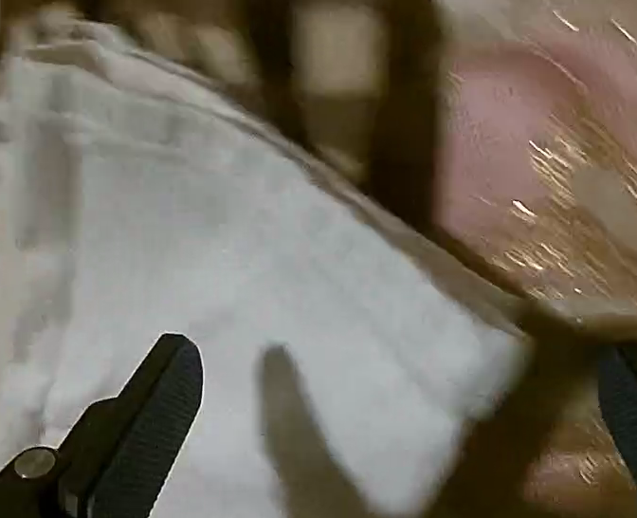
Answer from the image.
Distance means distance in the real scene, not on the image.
<question>Pixel (28, 10) is how far from pixel (137, 490)? Roughly is fine. Answer in a sentence.</question>
<answer>The actual distance between pixel (137, 490) and pixel (28, 10) is close to 15 cm.</answer>
<question>Pixel (144, 332) is how far from pixel (585, 370)? Roughly is fine. Answer in a sentence.</question>
<answer>The actual distance between pixel (585, 370) and pixel (144, 332) is close to 11 cm.</answer>
<question>Pixel (625, 446) is how far from pixel (4, 515)? Roughly is fine. Answer in a sentence.</question>
<answer>The actual distance between pixel (4, 515) and pixel (625, 446) is close to 10 cm.</answer>
<question>Distance of pixel (559, 369) from the lens? Roughly is fine. Tell me briefly.</question>
<answer>The camera is separated from pixel (559, 369) by 9 cm.</answer>
